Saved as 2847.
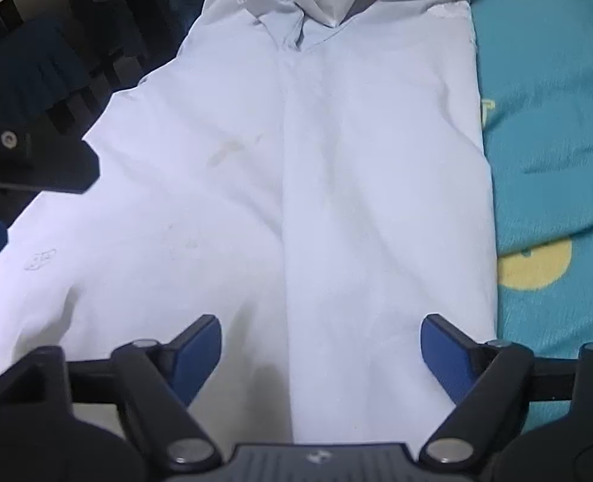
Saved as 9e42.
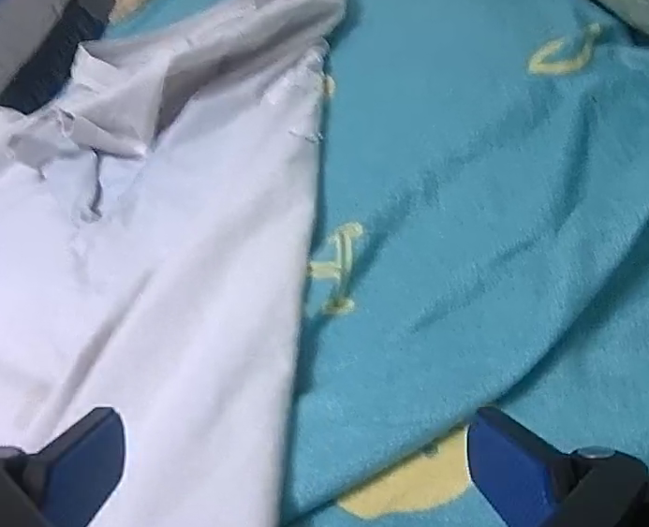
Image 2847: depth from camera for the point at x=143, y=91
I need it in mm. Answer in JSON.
{"value_mm": 446}
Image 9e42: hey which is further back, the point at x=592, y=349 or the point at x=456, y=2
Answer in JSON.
{"value": "point at x=456, y=2"}
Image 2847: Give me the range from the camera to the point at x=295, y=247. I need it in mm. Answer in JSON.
{"value_mm": 209}
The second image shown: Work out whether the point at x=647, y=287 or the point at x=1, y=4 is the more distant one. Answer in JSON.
{"value": "point at x=1, y=4"}
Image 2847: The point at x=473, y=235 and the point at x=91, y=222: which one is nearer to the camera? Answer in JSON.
{"value": "point at x=473, y=235"}
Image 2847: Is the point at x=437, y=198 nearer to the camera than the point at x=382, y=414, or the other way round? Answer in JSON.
{"value": "point at x=382, y=414"}
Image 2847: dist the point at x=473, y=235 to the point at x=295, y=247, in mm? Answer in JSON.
{"value_mm": 84}
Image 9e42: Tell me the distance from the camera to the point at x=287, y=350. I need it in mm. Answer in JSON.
{"value_mm": 270}
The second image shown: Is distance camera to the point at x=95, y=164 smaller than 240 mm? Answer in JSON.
{"value": false}
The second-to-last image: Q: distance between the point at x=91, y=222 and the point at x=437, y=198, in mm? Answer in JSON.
{"value_mm": 236}
